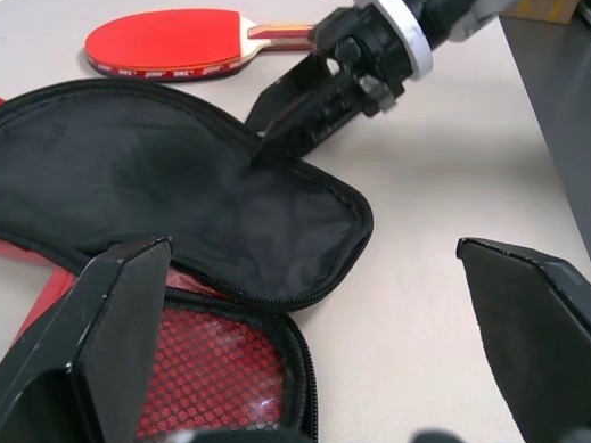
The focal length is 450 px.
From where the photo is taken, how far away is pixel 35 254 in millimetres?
229

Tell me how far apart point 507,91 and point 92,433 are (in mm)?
435

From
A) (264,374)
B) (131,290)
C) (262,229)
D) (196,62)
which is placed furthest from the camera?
(196,62)

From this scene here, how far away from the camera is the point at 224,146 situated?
29.9 cm

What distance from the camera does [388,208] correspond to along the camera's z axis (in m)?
0.28

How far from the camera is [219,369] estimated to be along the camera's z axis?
7.12 inches

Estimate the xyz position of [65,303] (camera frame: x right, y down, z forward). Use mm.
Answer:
(-35, 12, 66)

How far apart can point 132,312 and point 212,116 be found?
10.21 inches

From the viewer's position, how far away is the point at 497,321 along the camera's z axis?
0.09 metres

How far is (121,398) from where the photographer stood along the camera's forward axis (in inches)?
2.71

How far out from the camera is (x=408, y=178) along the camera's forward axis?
30.3 cm

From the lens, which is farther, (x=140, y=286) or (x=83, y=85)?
(x=83, y=85)

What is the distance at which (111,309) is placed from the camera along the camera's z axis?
0.07 meters

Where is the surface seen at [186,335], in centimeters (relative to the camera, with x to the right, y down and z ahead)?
(-4.7, 4.9, 19.0)

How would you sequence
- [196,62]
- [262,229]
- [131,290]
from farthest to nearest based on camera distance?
[196,62] → [262,229] → [131,290]

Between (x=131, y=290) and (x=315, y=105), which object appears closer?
(x=131, y=290)

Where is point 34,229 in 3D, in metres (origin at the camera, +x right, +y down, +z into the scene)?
(-0.133, 0.004, 0.222)

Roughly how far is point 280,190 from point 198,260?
0.08 metres

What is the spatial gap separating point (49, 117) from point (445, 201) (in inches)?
10.55

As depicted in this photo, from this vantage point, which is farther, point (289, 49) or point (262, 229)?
point (289, 49)

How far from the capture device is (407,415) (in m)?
0.18

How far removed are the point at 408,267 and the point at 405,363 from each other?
0.197ft

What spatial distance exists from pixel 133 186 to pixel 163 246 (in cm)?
18.1
